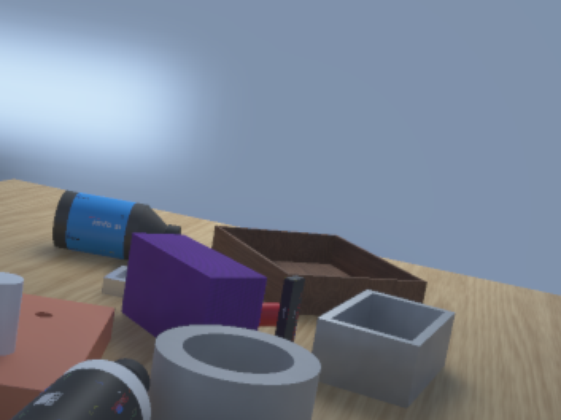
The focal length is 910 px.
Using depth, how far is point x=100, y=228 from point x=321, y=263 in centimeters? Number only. 29.9
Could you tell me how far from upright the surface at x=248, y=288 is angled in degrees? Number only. 0
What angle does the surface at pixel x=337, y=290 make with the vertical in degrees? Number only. 0
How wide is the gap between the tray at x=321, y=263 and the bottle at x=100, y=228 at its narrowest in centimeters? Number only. 5.4
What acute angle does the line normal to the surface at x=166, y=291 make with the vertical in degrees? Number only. 90
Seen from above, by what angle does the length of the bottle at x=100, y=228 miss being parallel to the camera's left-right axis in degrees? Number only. 4
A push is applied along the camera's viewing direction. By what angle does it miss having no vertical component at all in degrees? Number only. 9
